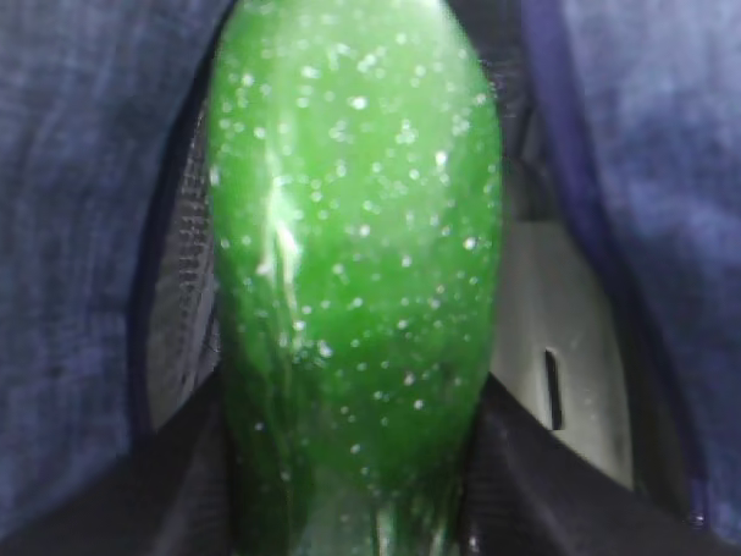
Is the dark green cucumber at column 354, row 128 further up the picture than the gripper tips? yes
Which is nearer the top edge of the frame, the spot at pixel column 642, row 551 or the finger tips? the finger tips
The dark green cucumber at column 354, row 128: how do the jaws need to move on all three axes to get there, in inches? right by 0.0 / up by 2.3 / back by 1.1
